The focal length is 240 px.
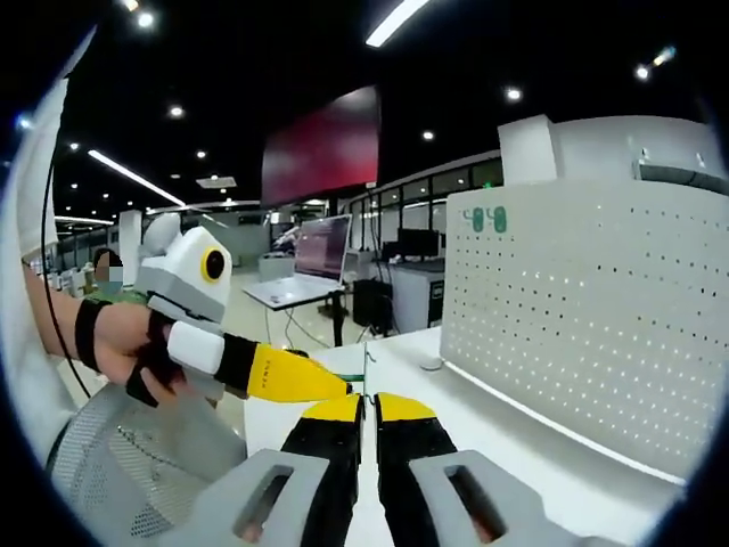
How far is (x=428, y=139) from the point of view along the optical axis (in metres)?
3.389

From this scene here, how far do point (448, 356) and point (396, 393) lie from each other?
0.160 metres

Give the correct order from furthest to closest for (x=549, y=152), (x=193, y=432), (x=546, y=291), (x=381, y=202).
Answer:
(x=381, y=202), (x=549, y=152), (x=546, y=291), (x=193, y=432)

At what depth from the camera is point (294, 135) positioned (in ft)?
2.496

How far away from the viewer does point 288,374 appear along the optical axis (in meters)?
0.105

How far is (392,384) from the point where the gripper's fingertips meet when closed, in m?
0.346

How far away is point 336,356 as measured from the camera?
559 mm

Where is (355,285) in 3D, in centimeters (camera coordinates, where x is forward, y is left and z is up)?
(287.6, 14.8, -4.5)

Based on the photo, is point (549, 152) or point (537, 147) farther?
point (537, 147)

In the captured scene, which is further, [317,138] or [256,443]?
[317,138]

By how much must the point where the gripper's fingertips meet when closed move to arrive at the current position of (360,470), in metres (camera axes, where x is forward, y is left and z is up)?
(0.106, 0.021, -0.180)

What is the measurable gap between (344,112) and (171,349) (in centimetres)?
78.1

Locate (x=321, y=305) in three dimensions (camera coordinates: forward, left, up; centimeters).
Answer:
(370.0, 72.5, -37.8)

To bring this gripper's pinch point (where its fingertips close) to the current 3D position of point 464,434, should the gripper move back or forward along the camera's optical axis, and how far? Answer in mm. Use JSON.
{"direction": "forward", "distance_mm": 157}

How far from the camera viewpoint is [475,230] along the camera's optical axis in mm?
407

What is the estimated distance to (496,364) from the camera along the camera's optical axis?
376mm

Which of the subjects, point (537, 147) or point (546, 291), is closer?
point (546, 291)

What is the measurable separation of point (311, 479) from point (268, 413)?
0.365m

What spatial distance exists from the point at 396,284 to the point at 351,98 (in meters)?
2.188

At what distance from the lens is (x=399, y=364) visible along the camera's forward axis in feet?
1.706

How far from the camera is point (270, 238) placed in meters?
5.017

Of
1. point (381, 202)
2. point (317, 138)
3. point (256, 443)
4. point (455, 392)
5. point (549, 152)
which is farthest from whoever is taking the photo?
point (381, 202)

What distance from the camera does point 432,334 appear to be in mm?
688

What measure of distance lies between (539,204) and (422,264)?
254.9cm

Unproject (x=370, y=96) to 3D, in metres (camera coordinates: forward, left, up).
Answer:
(0.563, -0.007, 0.554)

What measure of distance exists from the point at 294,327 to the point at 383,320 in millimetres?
1096

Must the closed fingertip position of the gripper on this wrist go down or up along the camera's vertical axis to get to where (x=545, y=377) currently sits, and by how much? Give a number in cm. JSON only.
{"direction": "down", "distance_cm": 9.6}
